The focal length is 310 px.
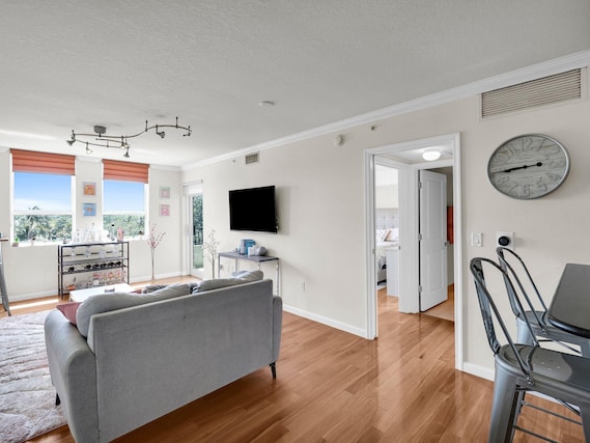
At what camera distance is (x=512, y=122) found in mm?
2431

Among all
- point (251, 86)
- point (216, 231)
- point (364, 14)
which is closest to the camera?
point (364, 14)

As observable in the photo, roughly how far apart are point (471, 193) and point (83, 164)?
6.16m

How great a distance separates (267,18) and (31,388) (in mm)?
3271

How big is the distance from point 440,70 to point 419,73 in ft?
0.49

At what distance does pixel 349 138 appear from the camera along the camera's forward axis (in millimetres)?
3608

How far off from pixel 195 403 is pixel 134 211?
5034 millimetres

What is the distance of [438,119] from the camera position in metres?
2.85

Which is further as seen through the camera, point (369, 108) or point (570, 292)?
point (369, 108)

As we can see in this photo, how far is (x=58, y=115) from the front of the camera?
3.38 m

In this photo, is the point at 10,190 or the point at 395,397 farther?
the point at 10,190

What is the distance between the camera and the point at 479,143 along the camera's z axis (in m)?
2.60

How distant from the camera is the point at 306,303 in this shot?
13.8 ft

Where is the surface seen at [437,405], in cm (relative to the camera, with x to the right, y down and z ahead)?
(104, 134, 225)

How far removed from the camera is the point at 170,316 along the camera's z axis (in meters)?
2.02

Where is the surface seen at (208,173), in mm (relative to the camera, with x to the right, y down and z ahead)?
(-1667, -924, 6076)

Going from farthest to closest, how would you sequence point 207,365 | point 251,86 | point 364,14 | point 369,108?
point 369,108 > point 251,86 > point 207,365 > point 364,14

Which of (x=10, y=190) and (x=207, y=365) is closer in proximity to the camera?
(x=207, y=365)

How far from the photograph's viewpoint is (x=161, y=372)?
6.55ft

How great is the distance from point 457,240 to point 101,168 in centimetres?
608

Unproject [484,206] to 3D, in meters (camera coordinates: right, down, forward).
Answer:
(1.59, -0.12, 2.57)

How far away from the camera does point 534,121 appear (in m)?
2.34

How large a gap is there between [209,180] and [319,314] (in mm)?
3469
